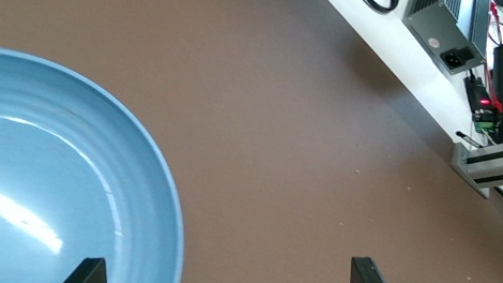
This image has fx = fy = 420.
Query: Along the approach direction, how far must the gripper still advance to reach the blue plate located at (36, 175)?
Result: 64 millimetres.
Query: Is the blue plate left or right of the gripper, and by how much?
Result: Left 110 millimetres.
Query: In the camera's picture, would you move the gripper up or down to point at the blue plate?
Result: Up.
